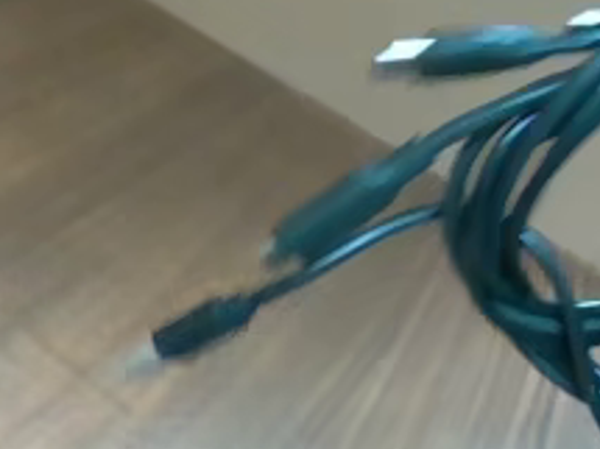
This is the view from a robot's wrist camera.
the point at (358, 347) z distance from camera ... 0.710 m.
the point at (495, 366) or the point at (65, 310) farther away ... The point at (495, 366).
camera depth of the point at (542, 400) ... 0.750 m.
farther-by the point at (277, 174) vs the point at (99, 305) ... 0.211 m.
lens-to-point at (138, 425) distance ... 0.575 m.
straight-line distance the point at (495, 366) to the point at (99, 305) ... 0.333 m.
